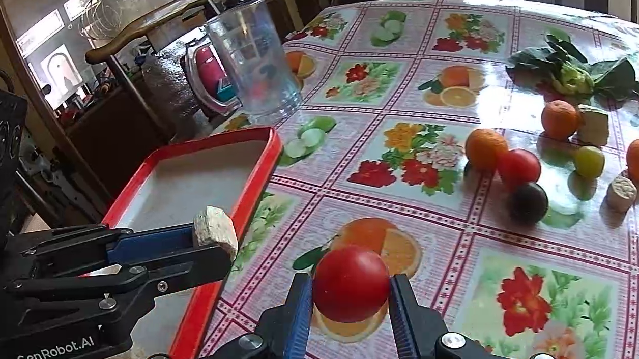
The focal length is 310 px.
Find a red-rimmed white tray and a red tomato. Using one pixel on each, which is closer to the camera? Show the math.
Red-rimmed white tray: pixel (226, 169), depth ~ 32.2 cm
Red tomato: pixel (350, 281), depth ~ 11.2 cm
Depths: 11.2 < 32.2
Closer to the camera: red tomato
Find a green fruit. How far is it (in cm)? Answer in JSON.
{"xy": [590, 160], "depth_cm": 18.3}
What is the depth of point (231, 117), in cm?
43.6
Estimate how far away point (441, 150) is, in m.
0.257
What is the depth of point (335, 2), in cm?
167.4
